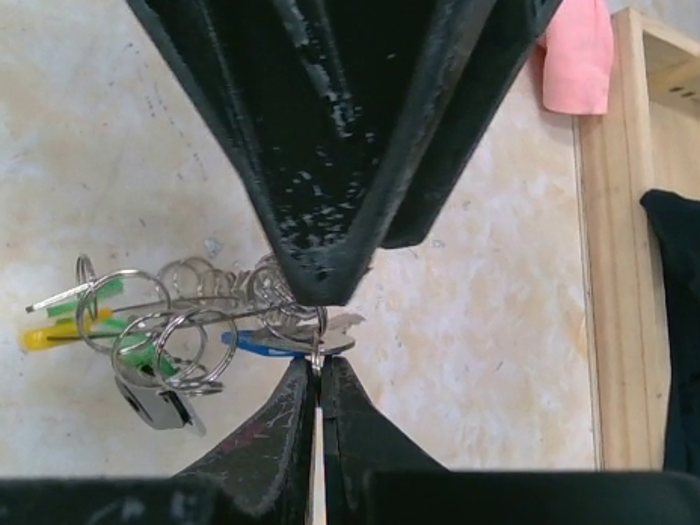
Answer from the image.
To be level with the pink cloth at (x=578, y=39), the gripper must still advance 0.306 metres.
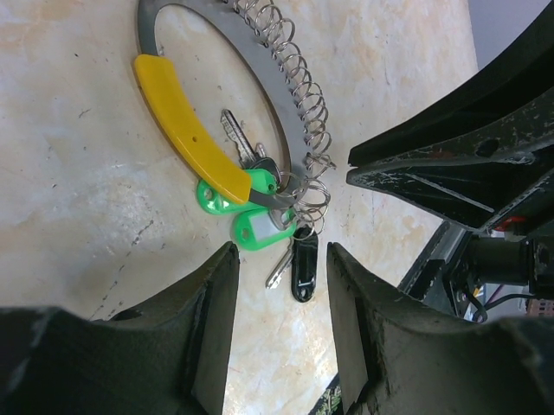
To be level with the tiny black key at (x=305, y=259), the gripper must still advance 0.033 metres.
